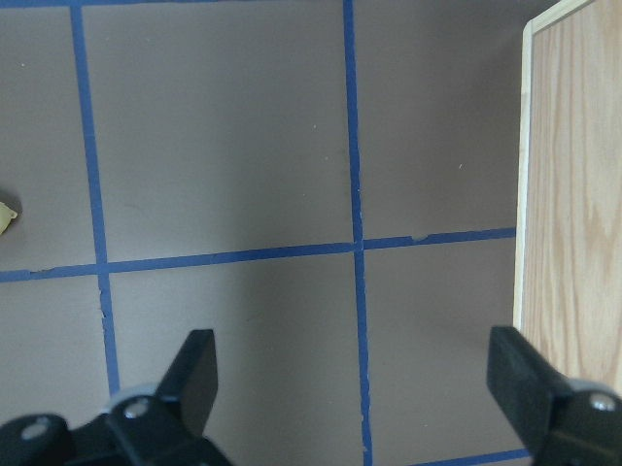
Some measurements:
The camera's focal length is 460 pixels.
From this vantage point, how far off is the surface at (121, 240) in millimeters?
418 millimeters

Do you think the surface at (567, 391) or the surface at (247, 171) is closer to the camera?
the surface at (567, 391)

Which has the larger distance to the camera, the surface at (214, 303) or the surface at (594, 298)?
the surface at (214, 303)

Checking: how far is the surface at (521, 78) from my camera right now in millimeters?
446 millimeters

